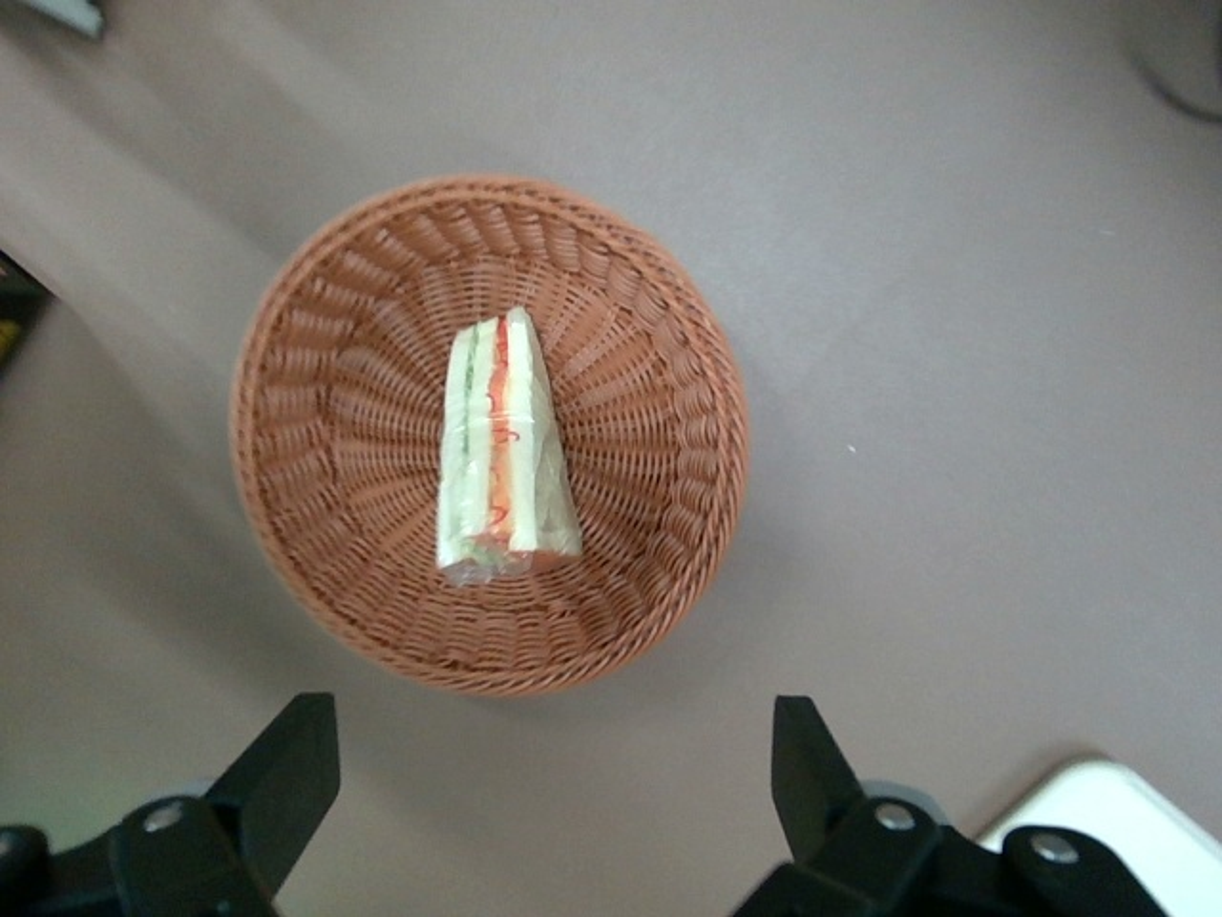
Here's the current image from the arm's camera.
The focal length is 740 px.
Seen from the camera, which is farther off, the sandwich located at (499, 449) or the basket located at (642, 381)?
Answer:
The basket is the farther one.
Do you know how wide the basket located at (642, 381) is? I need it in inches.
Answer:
About 11 in across.
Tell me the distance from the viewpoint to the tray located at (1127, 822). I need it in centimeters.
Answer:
Close to 48 cm.
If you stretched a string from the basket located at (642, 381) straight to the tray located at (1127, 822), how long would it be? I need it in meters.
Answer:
Straight line: 0.42 m.
